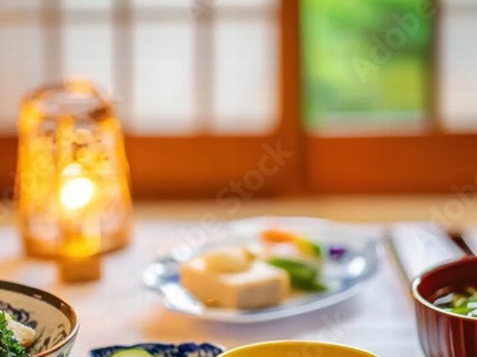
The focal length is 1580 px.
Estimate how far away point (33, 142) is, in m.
1.33
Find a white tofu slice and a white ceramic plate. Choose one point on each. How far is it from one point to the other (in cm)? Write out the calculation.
White tofu slice: pixel (235, 284), depth: about 114.3 cm
White ceramic plate: pixel (336, 267), depth: about 124.2 cm
Gap in the image plane: about 8.0 cm
Depth gap = 124.2 - 114.3 = 9.9 cm
Total distance = sqrt(gap in the image plane^2 + depth gap^2) = sqrt(8.0^2 + 9.9^2) = 12.7 cm
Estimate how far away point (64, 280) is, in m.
1.22
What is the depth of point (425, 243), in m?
1.29
